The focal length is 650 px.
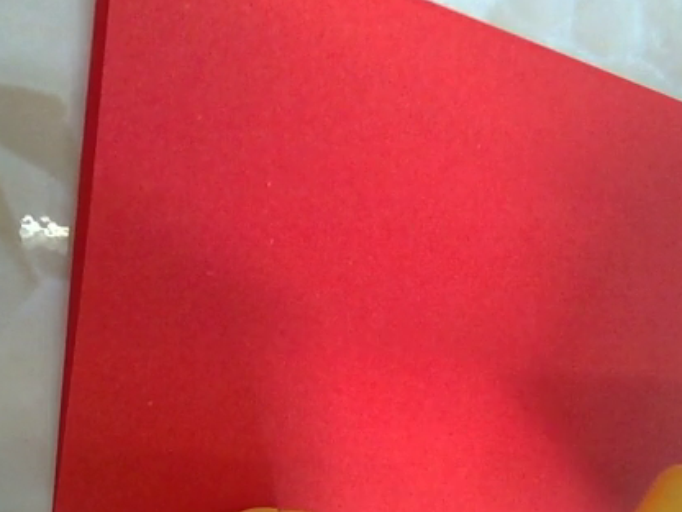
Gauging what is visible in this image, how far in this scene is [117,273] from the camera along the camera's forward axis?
0.074m

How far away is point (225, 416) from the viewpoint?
84mm

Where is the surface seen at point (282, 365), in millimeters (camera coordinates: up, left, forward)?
(-15, 8, 88)

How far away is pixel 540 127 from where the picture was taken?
0.114 m

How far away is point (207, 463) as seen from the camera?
0.083 m

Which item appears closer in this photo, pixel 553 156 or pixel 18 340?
pixel 18 340

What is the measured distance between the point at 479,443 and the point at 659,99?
2.98 inches

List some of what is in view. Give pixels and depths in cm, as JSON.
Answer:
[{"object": "paper", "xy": [415, 269], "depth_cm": 10.1}]

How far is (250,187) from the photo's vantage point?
0.272 feet

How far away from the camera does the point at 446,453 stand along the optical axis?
0.110 m

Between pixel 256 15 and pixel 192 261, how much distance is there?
31 millimetres

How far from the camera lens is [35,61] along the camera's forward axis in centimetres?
6.7

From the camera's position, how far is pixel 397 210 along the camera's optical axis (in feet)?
0.321

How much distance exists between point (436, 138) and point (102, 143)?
5.1 centimetres

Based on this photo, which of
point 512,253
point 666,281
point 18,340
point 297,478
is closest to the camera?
point 18,340

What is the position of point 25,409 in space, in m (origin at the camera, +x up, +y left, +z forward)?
(-0.018, 0.036, 0.070)

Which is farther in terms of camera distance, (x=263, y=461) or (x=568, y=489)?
(x=568, y=489)

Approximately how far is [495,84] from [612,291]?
0.168 feet
